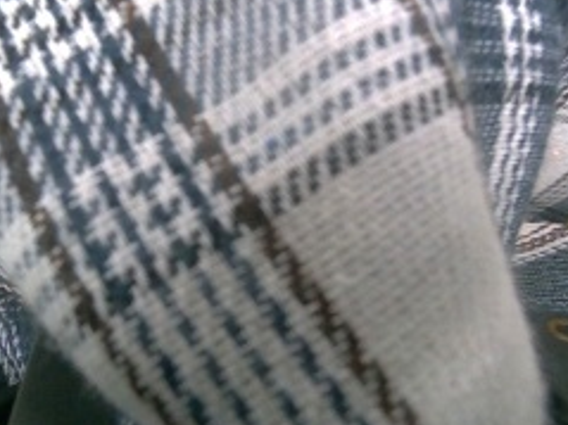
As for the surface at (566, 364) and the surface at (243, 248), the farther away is the surface at (566, 364).
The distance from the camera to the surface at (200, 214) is 5 cm.
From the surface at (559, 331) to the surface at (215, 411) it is 6 cm.
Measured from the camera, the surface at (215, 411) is 6 cm away.
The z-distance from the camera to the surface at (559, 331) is 8 cm.
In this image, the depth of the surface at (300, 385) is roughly 6 cm.
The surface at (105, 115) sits 5 cm from the camera.
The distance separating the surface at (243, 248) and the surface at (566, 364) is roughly 5 cm.
